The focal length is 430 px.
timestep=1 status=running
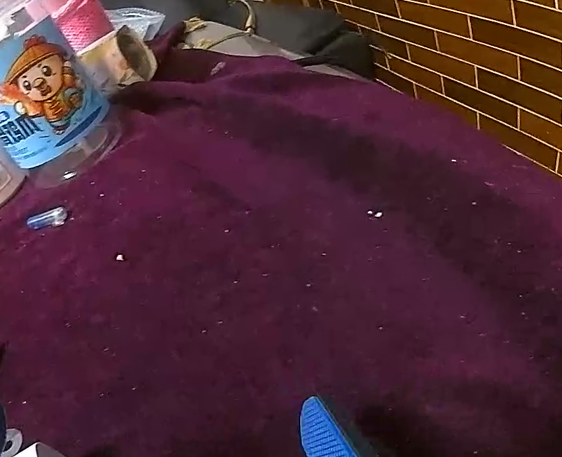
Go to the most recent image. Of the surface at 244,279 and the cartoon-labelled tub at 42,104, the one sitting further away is the cartoon-labelled tub at 42,104.
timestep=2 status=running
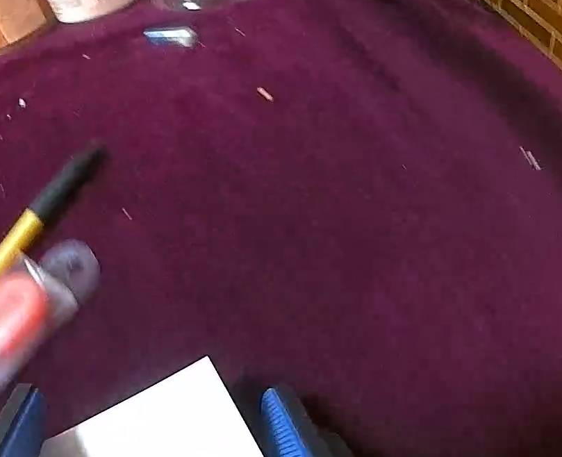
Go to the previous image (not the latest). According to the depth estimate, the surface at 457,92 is 82cm from the camera.
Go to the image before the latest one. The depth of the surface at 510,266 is 15cm.
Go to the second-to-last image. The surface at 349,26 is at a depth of 104cm.
